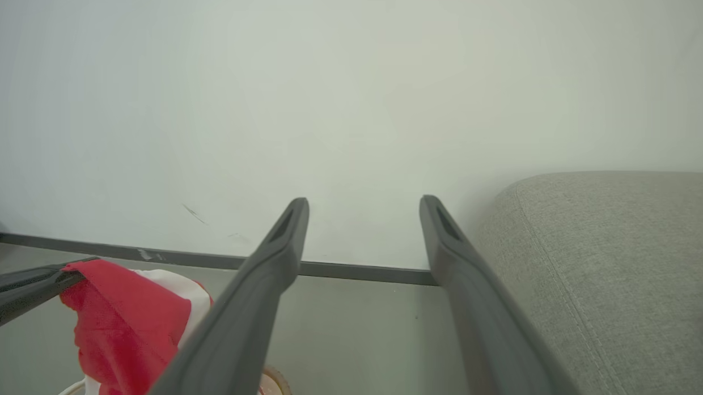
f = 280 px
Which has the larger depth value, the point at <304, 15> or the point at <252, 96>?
the point at <252, 96>

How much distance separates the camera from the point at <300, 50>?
about 36.2 centimetres

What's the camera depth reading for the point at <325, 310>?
about 58.7 centimetres

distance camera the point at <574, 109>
about 35.1 centimetres

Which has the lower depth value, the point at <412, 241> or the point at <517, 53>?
the point at <517, 53>

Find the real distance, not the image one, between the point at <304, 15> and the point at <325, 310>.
about 52.5 centimetres

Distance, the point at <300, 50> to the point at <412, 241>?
about 38.1 centimetres

